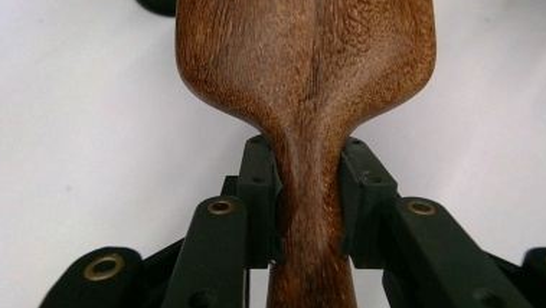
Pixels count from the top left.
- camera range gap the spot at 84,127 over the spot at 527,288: 146 mm
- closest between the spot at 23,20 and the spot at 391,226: the spot at 391,226
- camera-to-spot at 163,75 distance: 218 mm
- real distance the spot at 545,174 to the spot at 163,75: 254 mm
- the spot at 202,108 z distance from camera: 208 mm
